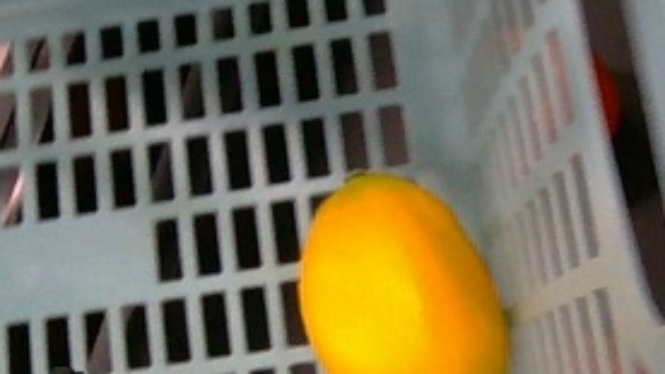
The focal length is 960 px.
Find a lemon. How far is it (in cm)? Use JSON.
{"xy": [401, 302], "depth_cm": 28.2}
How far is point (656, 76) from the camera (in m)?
0.15
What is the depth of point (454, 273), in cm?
28.9
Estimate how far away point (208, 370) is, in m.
0.33
